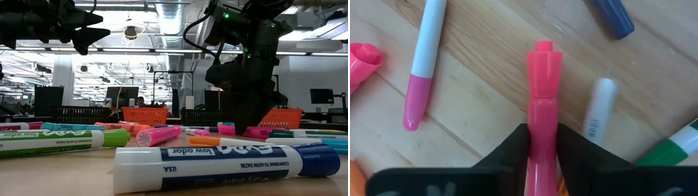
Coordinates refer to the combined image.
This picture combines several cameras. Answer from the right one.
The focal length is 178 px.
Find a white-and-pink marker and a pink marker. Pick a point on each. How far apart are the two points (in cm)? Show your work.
White-and-pink marker: at (423, 64), depth ≈ 10.2 cm
Pink marker: at (541, 93), depth ≈ 9.1 cm
Gap in the image plane ≈ 7.0 cm
Depth gap = 10.2 − 9.1 = 1.1 cm
Total distance = √(gap in the image plane² + depth gap²) = √(7.0² + 1.1²) = 7.1 cm
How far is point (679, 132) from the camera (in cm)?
9.2
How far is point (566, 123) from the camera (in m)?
0.10
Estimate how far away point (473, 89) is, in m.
0.11
